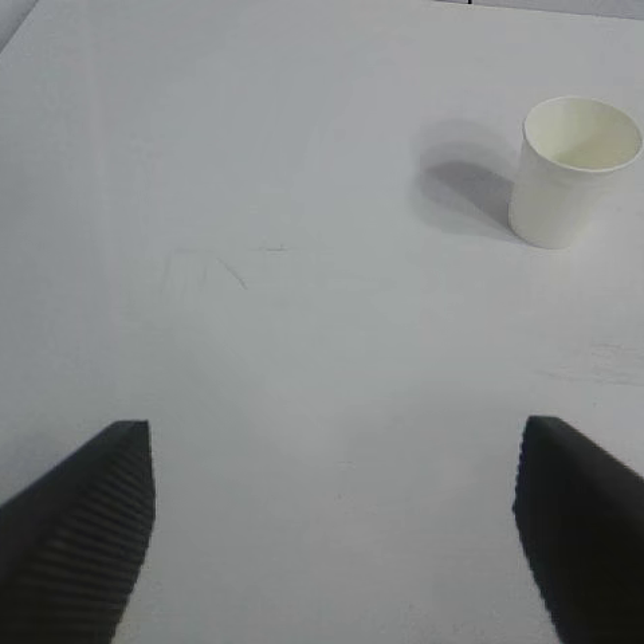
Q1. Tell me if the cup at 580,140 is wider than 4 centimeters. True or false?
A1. true

